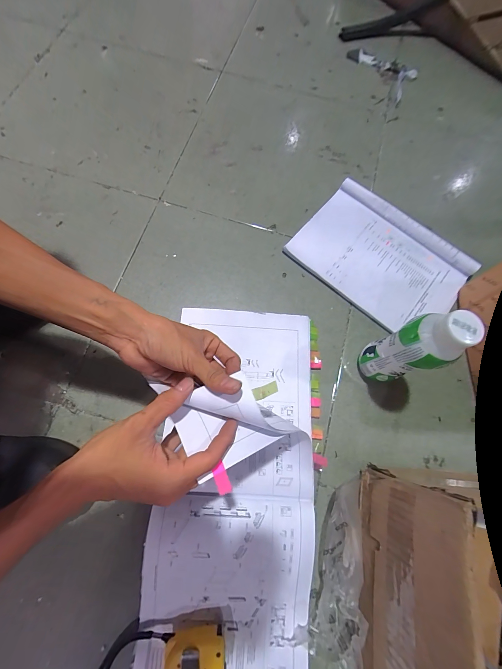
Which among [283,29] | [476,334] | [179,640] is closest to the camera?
[476,334]

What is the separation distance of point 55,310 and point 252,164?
0.489 meters

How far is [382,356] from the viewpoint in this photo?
0.390 m

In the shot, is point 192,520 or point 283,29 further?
point 283,29

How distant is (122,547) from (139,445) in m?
0.240

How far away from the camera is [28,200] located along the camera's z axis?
1.678 ft

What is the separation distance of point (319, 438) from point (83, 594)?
14.37 inches

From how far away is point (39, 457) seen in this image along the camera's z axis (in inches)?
13.80

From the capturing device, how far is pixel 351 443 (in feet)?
1.397

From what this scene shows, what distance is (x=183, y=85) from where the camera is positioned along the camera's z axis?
616 mm

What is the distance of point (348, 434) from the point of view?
0.429 meters

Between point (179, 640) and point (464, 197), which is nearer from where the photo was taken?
point (179, 640)

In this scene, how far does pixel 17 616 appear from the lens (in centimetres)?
34.5

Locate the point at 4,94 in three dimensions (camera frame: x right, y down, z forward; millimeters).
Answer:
(-515, -502, 587)

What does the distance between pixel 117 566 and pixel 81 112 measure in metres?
0.812

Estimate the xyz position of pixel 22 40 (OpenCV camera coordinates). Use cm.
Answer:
(-50.5, -64.9, 62.0)

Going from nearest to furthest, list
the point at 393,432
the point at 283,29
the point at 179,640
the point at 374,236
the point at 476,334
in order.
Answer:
the point at 476,334 → the point at 179,640 → the point at 393,432 → the point at 374,236 → the point at 283,29

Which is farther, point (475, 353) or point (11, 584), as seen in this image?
point (475, 353)

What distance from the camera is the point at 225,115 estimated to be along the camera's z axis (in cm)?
60.9

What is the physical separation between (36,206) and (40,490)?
50.9cm

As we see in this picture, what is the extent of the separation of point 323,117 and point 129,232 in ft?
1.701

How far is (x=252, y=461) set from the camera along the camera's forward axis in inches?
15.30

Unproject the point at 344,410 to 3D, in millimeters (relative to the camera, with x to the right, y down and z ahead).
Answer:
(147, 118, 440)
